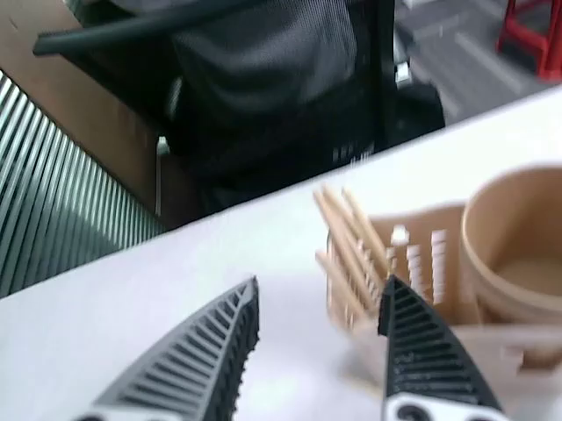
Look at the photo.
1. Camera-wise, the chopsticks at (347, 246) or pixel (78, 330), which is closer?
the chopsticks at (347, 246)
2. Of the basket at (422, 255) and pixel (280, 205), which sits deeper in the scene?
pixel (280, 205)
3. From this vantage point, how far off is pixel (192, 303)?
0.438 m
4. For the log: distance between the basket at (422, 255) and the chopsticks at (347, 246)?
0.063 m
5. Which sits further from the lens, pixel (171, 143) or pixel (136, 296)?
pixel (171, 143)
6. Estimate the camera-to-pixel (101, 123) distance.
1.103 m
